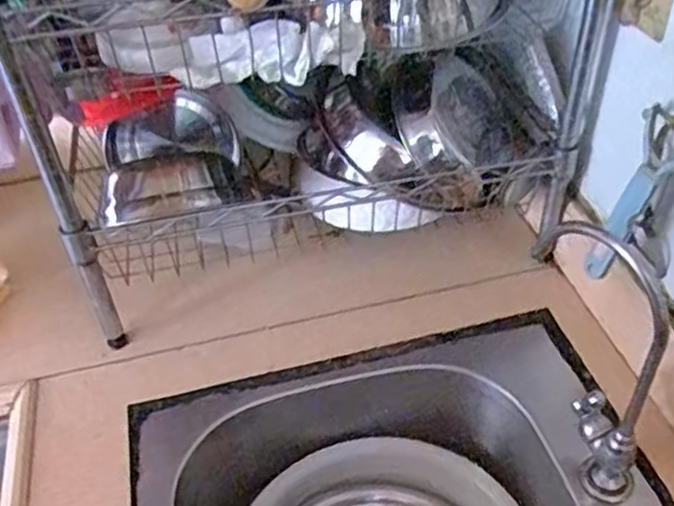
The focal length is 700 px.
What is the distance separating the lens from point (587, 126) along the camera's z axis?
0.663m

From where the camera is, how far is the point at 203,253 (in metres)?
0.716

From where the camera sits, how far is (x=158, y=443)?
24.60 inches

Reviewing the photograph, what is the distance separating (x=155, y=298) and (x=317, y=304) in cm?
16.6

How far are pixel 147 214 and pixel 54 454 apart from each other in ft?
0.754

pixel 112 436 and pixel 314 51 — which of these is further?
pixel 112 436

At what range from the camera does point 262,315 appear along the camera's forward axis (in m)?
0.721

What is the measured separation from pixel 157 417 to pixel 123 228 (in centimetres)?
17.3

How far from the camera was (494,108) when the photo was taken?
79.3 centimetres

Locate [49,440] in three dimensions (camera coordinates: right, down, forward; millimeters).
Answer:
(-261, 170, 645)

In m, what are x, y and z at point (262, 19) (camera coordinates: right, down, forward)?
(-0.059, -0.186, 0.561)

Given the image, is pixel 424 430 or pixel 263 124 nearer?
pixel 424 430

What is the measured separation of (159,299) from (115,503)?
20.4 centimetres

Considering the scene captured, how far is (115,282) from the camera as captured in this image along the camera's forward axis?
2.274 ft

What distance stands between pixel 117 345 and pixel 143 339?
25mm

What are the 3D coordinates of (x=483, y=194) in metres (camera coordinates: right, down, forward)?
(0.147, -0.058, 0.699)

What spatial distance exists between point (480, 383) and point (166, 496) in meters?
0.300

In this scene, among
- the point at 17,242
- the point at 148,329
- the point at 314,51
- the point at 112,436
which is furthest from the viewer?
the point at 17,242

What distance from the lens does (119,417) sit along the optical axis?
0.658 m

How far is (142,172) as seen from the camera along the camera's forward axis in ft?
2.047

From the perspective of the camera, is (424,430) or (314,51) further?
(424,430)

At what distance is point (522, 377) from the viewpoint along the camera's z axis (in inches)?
27.74

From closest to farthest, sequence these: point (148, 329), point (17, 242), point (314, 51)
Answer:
point (314, 51) → point (148, 329) → point (17, 242)
